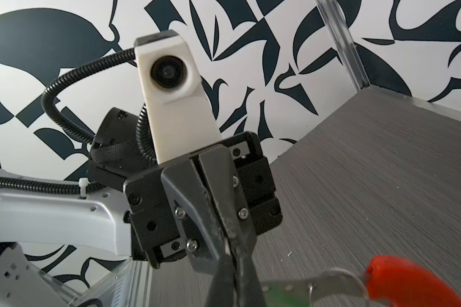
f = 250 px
In the left-right direction, the red plastic grip is displaced from the claw by 7.3 cm to the right.
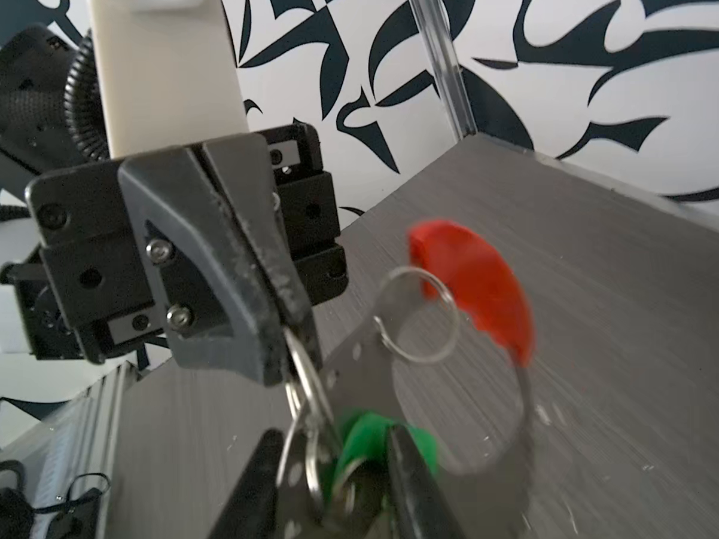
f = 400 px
In the left-right direction, the green key tag is displaced from the claw by 0.7 cm to the right.
